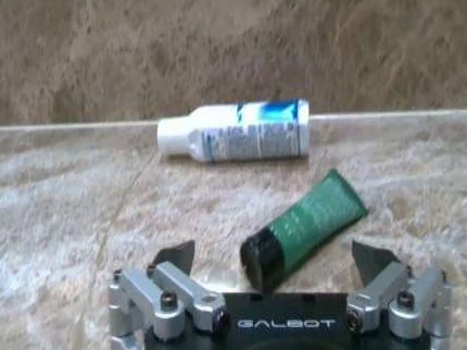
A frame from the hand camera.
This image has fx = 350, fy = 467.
> Measure longest side of the green tube. Give it in cm. A rough figure will do. Write numbers in words.
Ten centimetres.
> depth from camera for the green tube
Give it in cm. A rough figure will do. Write numbers in words.
Twenty-three centimetres.
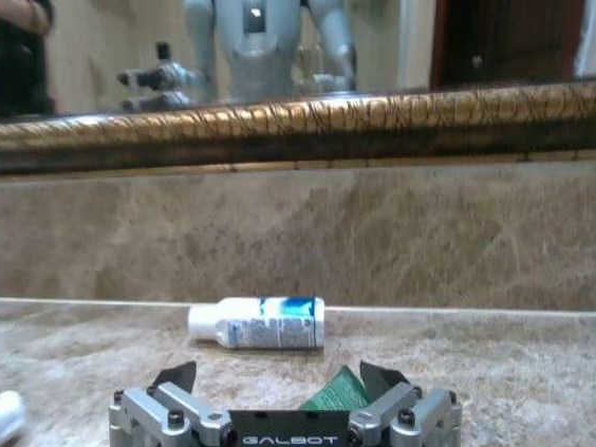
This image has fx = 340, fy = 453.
> Measure longest side of the small white tube. Give it in cm. A rough figure will do. Write numbers in words.
Fourteen centimetres.
> depth from camera for the small white tube
Give it in cm. A rough figure will do. Write numbers in words.
Thirty-four centimetres.
